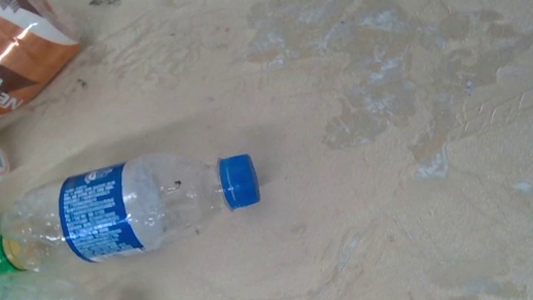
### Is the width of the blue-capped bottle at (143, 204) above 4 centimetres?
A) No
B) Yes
B

